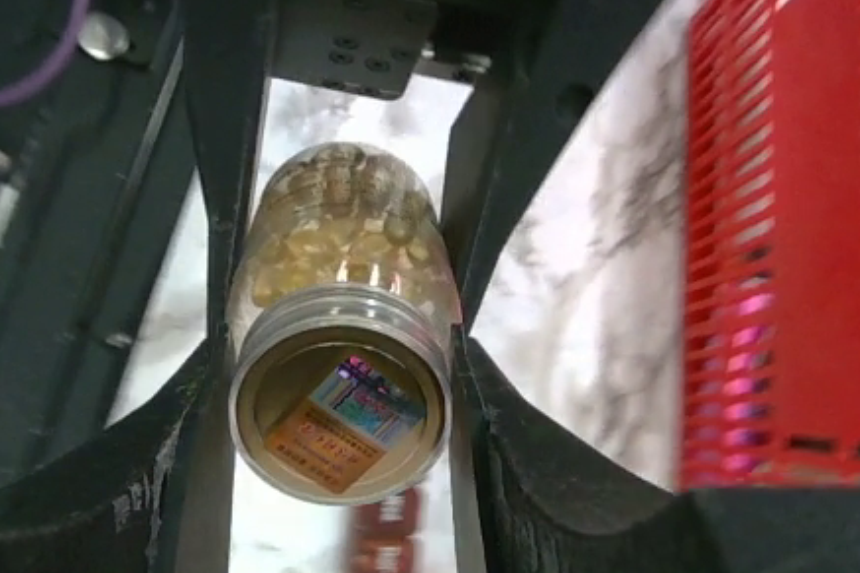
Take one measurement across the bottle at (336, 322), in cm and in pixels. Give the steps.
True size ≈ 4.6 cm
Endpoints: (229, 313), (449, 333)
Size in pixels = √((449 - 229)² + (333 - 313)²) = 221 px
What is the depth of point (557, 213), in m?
0.539
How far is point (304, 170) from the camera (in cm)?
19.2
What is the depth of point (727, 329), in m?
0.473
